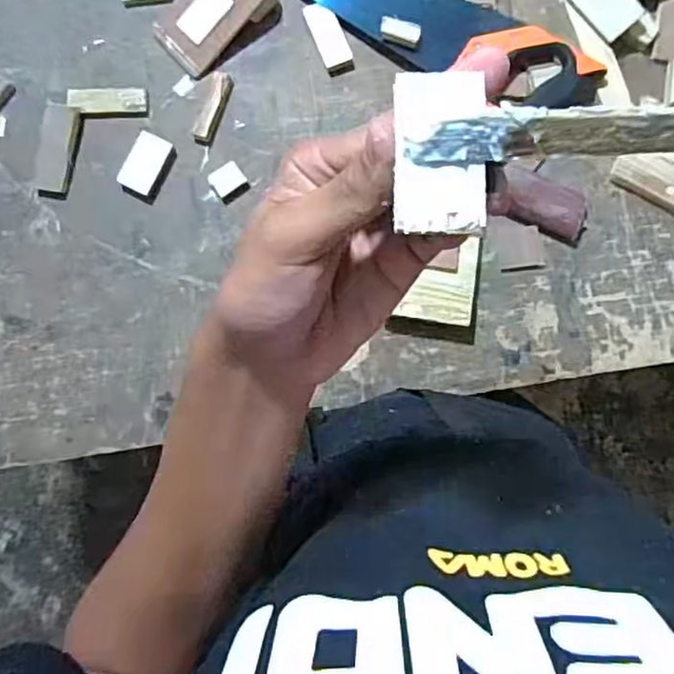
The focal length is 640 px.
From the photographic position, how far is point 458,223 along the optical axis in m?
0.194

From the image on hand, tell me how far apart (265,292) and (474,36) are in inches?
22.64

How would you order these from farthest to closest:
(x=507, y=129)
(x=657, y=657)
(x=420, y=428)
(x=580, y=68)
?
(x=580, y=68) → (x=420, y=428) → (x=657, y=657) → (x=507, y=129)

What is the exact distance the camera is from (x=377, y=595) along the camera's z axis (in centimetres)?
29.9

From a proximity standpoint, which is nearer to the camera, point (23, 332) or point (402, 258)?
point (402, 258)

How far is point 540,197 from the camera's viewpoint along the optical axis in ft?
2.254

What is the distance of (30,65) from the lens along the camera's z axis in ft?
2.291

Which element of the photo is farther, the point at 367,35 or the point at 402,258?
the point at 367,35

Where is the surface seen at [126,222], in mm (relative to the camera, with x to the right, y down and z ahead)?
(-234, -130, 700)

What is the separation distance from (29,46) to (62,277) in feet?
0.894

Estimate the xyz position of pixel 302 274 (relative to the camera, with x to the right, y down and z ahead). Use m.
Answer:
(-0.012, -0.024, 0.231)

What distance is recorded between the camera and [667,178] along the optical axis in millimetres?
698

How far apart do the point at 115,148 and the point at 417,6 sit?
1.247ft

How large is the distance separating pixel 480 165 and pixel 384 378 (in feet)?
1.741

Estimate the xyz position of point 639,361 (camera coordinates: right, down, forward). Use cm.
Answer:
(33.6, 2.2, 71.9)

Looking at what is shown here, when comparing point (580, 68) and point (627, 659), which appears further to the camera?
point (580, 68)

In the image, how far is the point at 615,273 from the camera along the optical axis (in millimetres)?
714

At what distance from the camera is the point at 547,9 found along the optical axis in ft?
2.274

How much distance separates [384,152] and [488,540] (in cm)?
22.0

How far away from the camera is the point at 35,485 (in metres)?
1.586

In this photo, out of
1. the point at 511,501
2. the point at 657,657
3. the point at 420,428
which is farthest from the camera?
the point at 420,428

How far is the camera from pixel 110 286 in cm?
70.8

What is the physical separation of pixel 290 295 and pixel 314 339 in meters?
0.042
